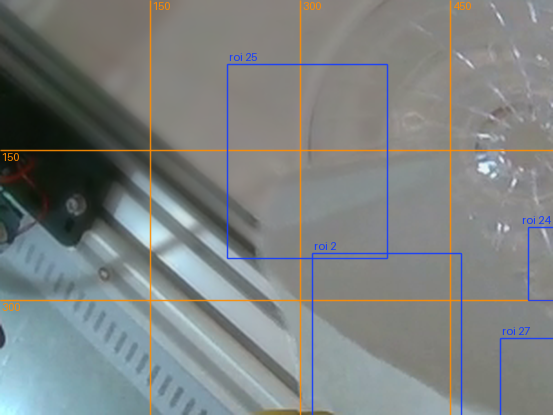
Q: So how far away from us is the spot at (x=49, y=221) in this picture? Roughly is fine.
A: Depth: 49 cm.
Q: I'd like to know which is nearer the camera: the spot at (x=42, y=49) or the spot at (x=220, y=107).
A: The spot at (x=220, y=107), I think.
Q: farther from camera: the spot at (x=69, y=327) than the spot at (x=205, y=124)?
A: yes
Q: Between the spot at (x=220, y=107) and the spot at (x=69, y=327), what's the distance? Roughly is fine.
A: Around 20 cm.
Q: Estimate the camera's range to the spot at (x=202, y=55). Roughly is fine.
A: It's roughly 43 cm from the lens.
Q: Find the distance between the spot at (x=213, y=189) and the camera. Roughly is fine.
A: Its depth is about 44 cm.
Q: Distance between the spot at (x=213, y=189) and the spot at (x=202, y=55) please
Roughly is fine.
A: About 8 cm, straight-line.
